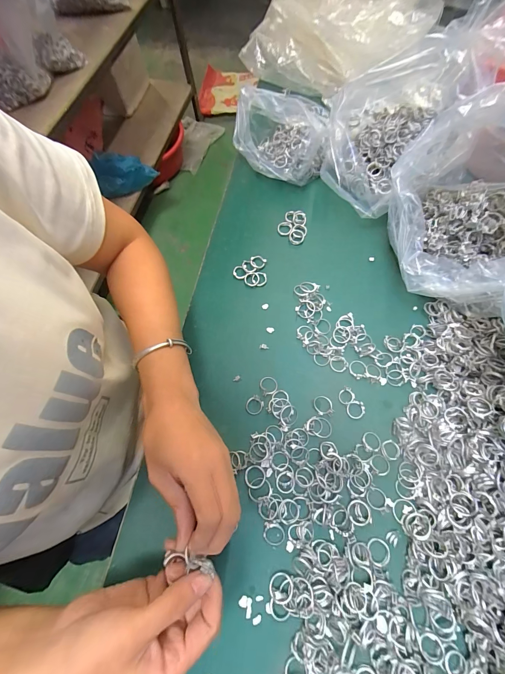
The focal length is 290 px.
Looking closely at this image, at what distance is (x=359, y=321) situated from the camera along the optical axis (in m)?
0.39

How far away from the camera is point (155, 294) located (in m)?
0.30

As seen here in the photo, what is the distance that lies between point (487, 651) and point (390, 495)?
0.421ft

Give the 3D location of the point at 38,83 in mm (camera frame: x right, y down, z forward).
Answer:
(-573, -683, 751)

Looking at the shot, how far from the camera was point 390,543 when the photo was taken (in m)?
0.29

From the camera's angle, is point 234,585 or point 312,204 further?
point 312,204

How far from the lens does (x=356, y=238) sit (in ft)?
1.38

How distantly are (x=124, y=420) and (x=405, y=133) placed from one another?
531 millimetres

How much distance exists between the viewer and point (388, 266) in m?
0.40

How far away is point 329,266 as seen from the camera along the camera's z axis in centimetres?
40.8

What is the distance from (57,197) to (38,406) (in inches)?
6.41

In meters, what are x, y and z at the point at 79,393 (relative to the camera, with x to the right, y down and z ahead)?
(-0.126, 0.041, 0.215)

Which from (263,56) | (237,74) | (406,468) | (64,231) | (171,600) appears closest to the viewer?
(171,600)

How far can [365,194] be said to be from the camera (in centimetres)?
42.0

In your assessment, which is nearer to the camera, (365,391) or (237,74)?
(365,391)

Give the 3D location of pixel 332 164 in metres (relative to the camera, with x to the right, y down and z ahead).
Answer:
(0.121, -0.260, 0.417)

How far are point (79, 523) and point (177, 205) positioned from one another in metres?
1.28

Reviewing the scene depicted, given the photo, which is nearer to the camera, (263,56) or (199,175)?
(263,56)

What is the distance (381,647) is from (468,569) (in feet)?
0.34

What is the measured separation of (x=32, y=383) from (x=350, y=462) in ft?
0.97

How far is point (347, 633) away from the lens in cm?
26.0

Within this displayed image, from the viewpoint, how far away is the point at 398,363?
34.7 centimetres

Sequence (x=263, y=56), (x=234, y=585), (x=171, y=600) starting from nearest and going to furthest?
(x=171, y=600) < (x=234, y=585) < (x=263, y=56)
